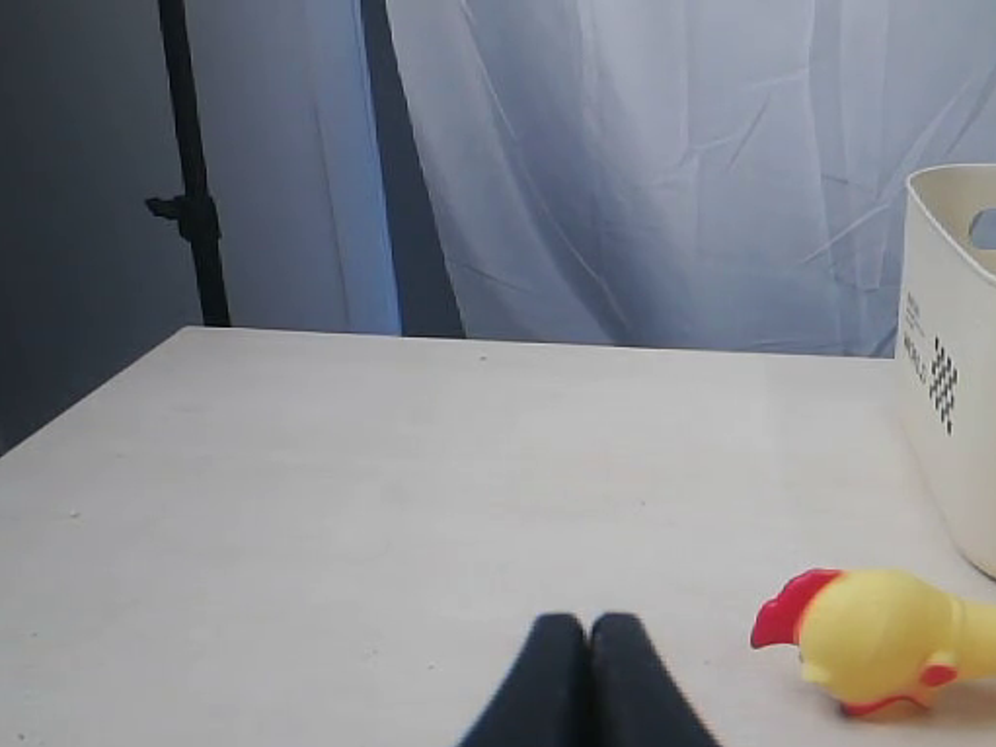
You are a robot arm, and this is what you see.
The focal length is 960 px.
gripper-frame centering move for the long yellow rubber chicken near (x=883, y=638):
0.108 m right, then 0.124 m down
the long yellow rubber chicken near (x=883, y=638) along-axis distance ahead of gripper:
0.200 m
